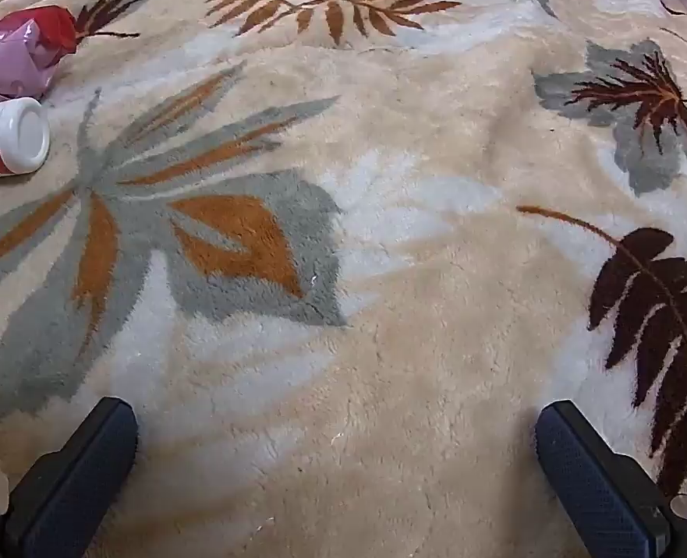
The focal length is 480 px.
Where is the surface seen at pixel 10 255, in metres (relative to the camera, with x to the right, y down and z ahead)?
(-0.113, -0.007, 0.134)

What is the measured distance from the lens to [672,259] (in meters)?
0.141

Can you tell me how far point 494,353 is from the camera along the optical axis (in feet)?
0.392

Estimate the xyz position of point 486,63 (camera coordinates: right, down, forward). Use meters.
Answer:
(0.071, -0.106, 0.213)

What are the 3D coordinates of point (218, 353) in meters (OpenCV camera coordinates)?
(-0.032, 0.019, 0.118)

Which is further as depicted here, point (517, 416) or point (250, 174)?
point (250, 174)

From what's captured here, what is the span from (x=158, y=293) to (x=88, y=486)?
0.205ft

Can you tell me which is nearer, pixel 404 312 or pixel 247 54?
pixel 404 312

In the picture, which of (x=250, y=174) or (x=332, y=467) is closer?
(x=332, y=467)

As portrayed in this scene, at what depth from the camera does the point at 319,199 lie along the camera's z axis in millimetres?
152

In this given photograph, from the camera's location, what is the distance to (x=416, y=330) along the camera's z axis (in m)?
0.124

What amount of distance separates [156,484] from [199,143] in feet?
0.400

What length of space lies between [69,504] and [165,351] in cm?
5.3

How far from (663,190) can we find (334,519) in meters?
0.175

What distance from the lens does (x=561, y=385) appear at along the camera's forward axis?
0.372ft

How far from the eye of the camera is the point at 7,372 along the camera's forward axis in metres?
0.109

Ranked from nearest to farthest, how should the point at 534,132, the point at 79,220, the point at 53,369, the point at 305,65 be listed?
the point at 53,369
the point at 79,220
the point at 534,132
the point at 305,65

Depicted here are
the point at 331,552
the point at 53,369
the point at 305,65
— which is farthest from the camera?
the point at 305,65

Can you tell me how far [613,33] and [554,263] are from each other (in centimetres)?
23.9

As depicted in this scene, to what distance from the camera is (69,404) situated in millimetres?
106

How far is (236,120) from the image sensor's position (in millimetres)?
177

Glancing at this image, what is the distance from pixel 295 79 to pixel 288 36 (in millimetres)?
43

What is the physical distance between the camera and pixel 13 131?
13.8 cm
